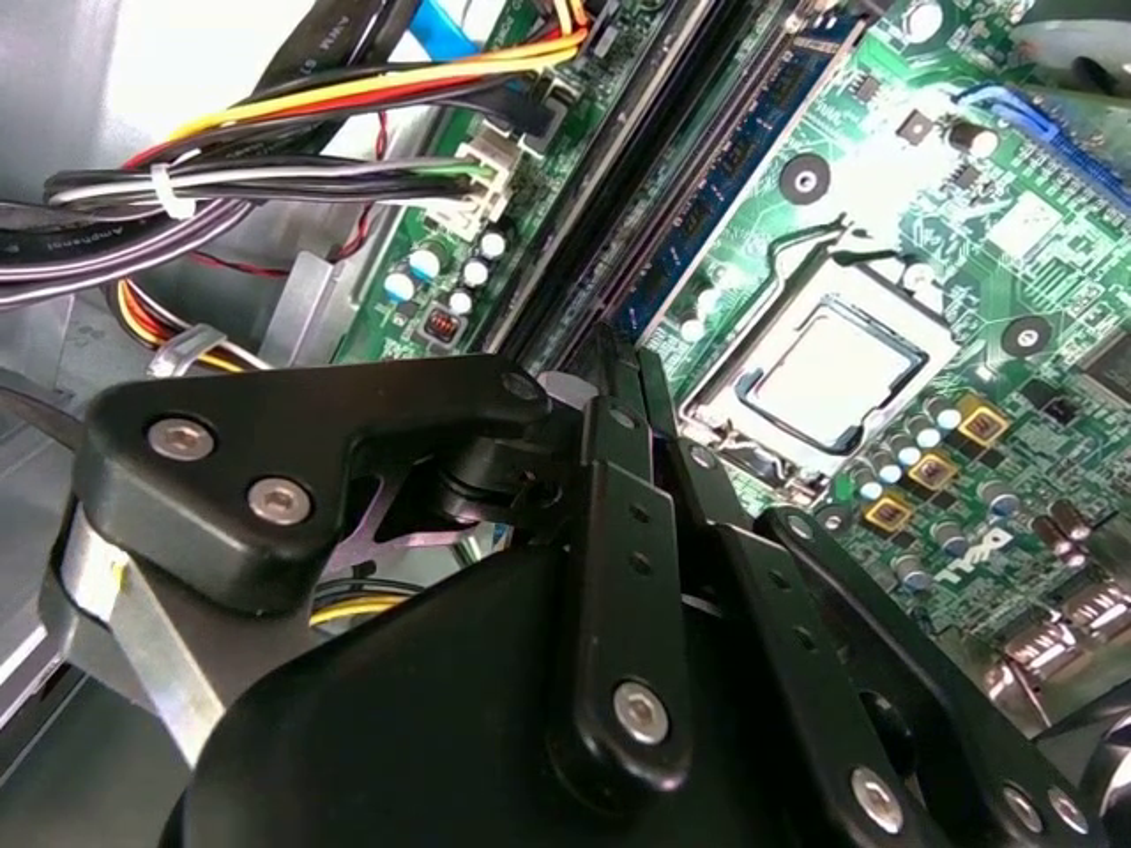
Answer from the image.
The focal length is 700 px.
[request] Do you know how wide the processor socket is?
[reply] ~2 inches
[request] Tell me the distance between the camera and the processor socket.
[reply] ~7 inches
